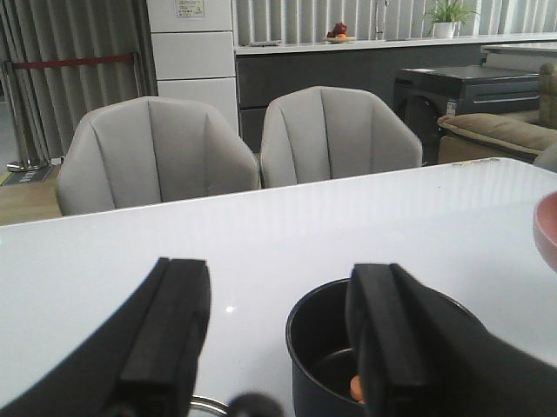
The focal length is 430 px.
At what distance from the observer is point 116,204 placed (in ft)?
3.582

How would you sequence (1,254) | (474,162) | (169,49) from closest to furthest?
(1,254) → (474,162) → (169,49)

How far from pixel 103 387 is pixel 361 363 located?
0.196 ft

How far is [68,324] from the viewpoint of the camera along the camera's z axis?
52.6 cm

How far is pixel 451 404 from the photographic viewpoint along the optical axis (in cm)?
7.6

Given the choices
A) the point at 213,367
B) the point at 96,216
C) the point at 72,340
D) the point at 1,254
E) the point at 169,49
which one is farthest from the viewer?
the point at 169,49

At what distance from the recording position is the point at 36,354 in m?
0.481

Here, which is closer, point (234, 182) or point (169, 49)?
point (234, 182)

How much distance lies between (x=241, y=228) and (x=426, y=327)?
0.686m

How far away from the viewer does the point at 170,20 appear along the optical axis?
295.3 cm

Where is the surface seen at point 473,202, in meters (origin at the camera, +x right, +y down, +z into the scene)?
(0.380, 0.027, 0.838)

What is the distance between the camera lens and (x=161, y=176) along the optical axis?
1160 millimetres

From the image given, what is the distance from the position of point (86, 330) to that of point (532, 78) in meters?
2.209

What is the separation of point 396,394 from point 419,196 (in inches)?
32.95

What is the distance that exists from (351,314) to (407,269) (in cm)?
53.6

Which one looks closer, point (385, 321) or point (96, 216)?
point (385, 321)

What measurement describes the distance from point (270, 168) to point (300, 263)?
1.710ft

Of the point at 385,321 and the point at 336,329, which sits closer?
the point at 385,321

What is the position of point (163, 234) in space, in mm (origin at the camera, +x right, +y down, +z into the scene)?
(-204, 79, 751)

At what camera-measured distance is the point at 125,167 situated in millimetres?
1103

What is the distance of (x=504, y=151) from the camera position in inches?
66.45

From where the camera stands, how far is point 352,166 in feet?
4.243

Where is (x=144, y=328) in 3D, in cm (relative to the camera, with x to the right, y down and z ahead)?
(-2.6, 2.7, 8.2)
